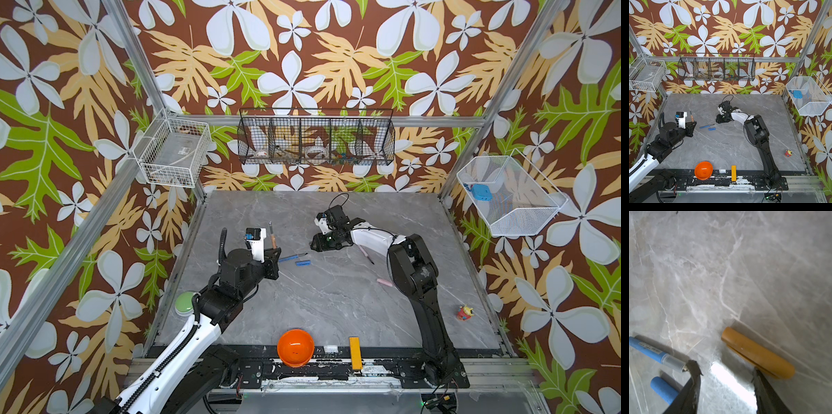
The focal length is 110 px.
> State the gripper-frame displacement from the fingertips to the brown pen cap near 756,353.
That's 2.4 centimetres right, 2.0 centimetres up and 0.5 centimetres forward.
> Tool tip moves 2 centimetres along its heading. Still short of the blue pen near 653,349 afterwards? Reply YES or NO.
YES
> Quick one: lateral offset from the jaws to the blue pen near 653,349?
Roughly 9.0 centimetres left.
